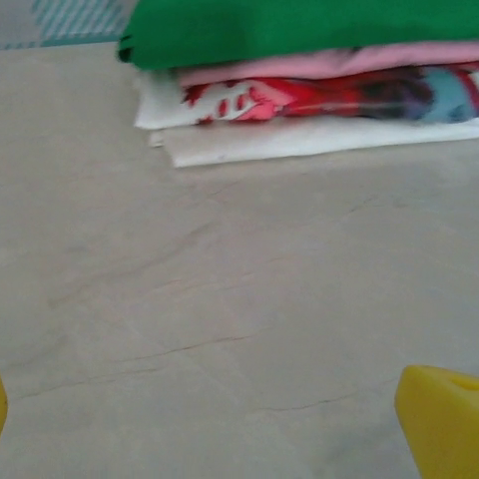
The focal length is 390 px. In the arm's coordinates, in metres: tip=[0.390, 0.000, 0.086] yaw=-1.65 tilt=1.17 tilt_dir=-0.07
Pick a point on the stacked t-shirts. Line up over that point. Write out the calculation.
Stacked t-shirts: at (318, 90)
Where the gripper would land: (204, 458)
Gap right in the image ≈ 0.074 m
Gap up in the image ≈ 0.193 m
Image right, in the arm's axes = (cos(yaw), sin(yaw)) = (cos(-1.65), sin(-1.65)) = (-0.079, -0.997)
Image up, in the arm's axes = (-sin(yaw), cos(yaw)) = (0.997, -0.079)
Move = gap right * image right + gap up * image up = 0.074 * (-0.079, -0.997) + 0.193 * (0.997, -0.079) = (0.187, -0.089) m
Target = tip + move = (0.390, 0.000) + (0.187, -0.089) = (0.577, -0.089) m
Length of the move = sqrt(0.187^2 + (-0.089)^2) = 0.207 m
Lined up to begin with (within 0.02 m)? 0.207 >= 0.02, so no
